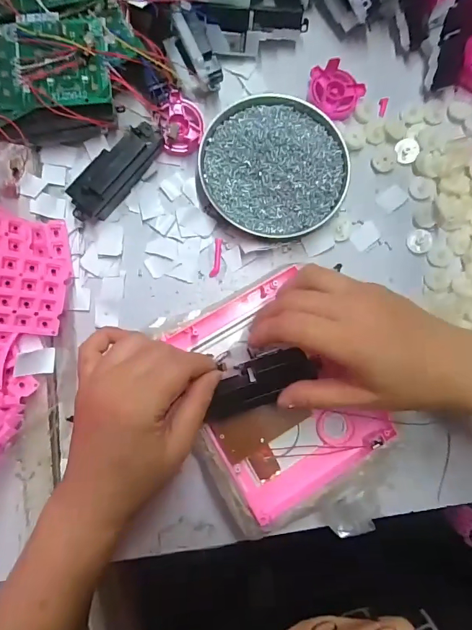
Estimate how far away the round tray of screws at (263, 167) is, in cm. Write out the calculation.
Endpoints: (196, 167), (350, 167)
Physical span ≈ 14.3 cm
Apparent span = 350 - 196 = 154 px
Focal length ≈ 400 px
Distance from the camera = focal length × physical span / apparent span = 400 × 14.3 / 154 = 37.1 cm
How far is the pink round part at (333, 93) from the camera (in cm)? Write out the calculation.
Endpoints: (311, 68), (354, 111)
Physical span ≈ 5.9 cm
Apparent span = √((354 - 311)² + (111 - 68)²) = 61 px
Distance from the camera = focal length × physical span / apparent span = 400 × 5.9 / 61 = 38.7 cm
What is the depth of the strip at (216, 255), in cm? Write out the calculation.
Endpoints: (219, 238), (213, 277)
Physical span ≈ 3.7 cm
Apparent span = √((219 - 213)² + (277 - 238)²) = 39 px
Distance from the camera = focal length × physical span / apparent span = 400 × 3.7 / 39 = 37.9 cm
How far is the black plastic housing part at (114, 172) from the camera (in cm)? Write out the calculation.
Endpoints: (156, 128), (75, 215)
Physical span ≈ 10.5 cm
Apparent span = √((156 - 75)² + (215 - 128)²) = 119 px
Distance from the camera = focal length × physical span / apparent span = 400 × 10.5 / 119 = 35.3 cm
